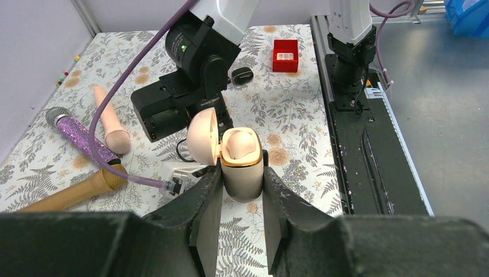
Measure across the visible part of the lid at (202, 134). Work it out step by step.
Actual size ≈ 2.7 cm
Endpoints: (200, 112), (205, 163)
Size in pixels = √((205 - 200)² + (163 - 112)²) = 51 px
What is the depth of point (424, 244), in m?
0.03
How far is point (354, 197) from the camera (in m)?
0.43
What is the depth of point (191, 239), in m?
0.06
